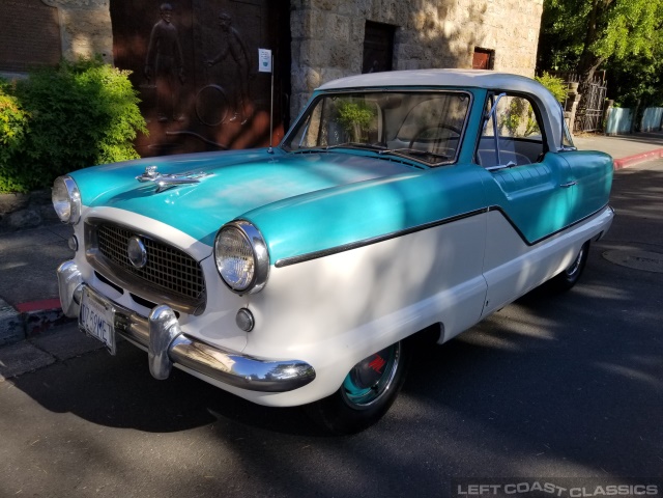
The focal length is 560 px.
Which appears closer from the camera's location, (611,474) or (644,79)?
(611,474)

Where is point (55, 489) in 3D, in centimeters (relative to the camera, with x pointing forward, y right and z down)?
(220, -109, 94)

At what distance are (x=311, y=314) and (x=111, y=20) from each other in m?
5.58

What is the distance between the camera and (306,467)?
2.35m

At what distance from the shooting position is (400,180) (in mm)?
2512

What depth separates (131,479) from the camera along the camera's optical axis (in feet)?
7.40

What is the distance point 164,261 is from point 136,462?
856 mm

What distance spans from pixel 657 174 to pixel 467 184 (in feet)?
35.2

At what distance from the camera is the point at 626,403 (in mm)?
2877

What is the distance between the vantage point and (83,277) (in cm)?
279

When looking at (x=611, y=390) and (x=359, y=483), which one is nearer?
(x=359, y=483)

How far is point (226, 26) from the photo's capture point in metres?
7.31

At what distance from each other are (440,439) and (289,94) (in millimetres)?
6862

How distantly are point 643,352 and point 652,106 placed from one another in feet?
86.6

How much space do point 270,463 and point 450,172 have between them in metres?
1.58

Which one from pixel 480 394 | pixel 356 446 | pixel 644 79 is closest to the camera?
pixel 356 446

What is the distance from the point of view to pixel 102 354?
3309mm

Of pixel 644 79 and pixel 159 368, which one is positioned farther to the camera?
pixel 644 79

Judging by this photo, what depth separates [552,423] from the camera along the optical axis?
2.68m

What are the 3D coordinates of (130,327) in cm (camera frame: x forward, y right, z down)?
(236, -85, 33)

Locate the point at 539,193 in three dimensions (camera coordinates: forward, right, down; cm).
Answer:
(332, 124, -33)

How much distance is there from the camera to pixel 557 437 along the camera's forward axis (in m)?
2.57

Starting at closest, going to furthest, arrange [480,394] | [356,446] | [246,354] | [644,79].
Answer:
1. [246,354]
2. [356,446]
3. [480,394]
4. [644,79]
